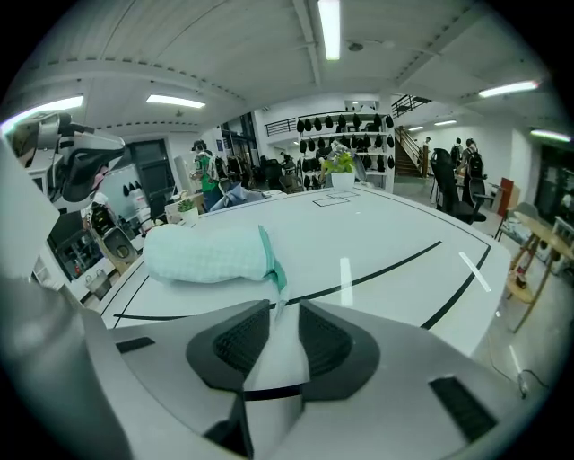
Operator: whats closer to the camera the table seen at (x=377, y=234) or point (x=221, y=216)
[a] point (x=221, y=216) [b] the table seen at (x=377, y=234)
Robot: b
Operator: Please estimate how far point (x=302, y=124) lies from the table seen at (x=377, y=234).
[a] 302cm [b] 664cm [c] 1460cm
Robot: a
Operator: More than 10cm between the camera and point (x=307, y=236)?
[a] No [b] Yes
Robot: b
Operator: How far into the scene is point (x=369, y=239), counting from the camera?
[a] 9cm [b] 13cm [c] 20cm
Robot: c
Operator: Is the distance from the camera to point (x=166, y=165) smaller than the distance from the camera to point (x=302, y=124)?
[a] Yes [b] No
Robot: b
Operator: What distance is point (x=304, y=160) from the camera at?
[a] 263cm [b] 471cm [c] 843cm
Robot: a
Operator: What depth would a depth sensor at the camera report for point (x=386, y=186)?
[a] 261cm [b] 574cm [c] 387cm [d] 176cm
Robot: a
